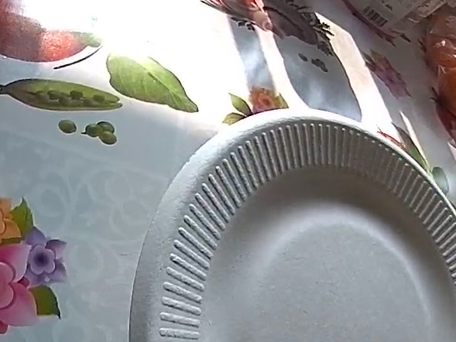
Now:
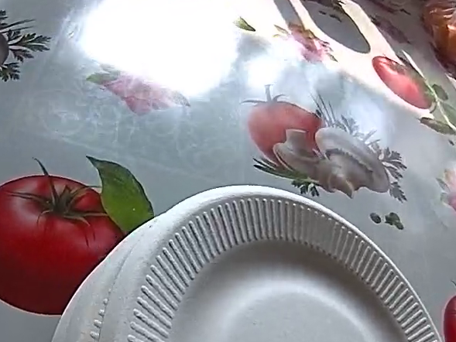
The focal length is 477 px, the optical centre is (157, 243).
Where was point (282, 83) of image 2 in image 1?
hidden
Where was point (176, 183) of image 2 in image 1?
out of view
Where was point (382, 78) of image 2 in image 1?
hidden
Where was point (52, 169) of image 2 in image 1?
out of view
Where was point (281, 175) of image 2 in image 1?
out of view
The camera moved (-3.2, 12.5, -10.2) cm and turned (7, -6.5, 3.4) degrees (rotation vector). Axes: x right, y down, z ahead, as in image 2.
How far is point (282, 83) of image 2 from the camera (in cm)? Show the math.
Match in image 1: hidden, so can't triangulate
Depth ≈ 30.7 cm
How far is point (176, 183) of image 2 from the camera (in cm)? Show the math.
Match in image 1: out of view, so can't triangulate
Depth ≈ 23.0 cm
